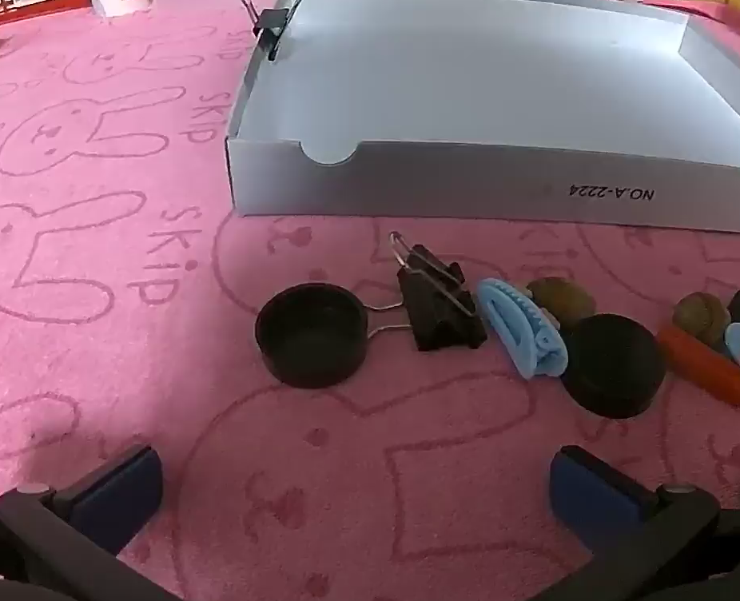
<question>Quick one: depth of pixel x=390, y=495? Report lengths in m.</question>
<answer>0.15m</answer>
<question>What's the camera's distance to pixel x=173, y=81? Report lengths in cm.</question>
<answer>32cm</answer>
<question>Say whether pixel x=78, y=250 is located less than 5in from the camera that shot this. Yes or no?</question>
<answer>no</answer>
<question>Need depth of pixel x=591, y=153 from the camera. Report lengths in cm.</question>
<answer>21cm</answer>
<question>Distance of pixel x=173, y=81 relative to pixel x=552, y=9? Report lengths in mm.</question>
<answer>259mm</answer>
